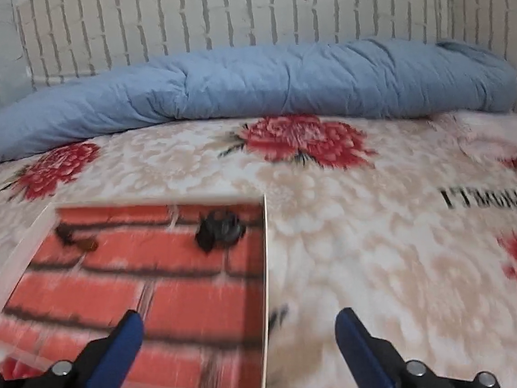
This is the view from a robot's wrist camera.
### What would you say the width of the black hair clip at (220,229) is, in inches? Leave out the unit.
2.1

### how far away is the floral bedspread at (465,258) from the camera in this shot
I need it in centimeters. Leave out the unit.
26.0

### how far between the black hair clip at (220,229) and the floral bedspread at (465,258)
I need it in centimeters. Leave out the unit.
30.2

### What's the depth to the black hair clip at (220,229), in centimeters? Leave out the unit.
29.5

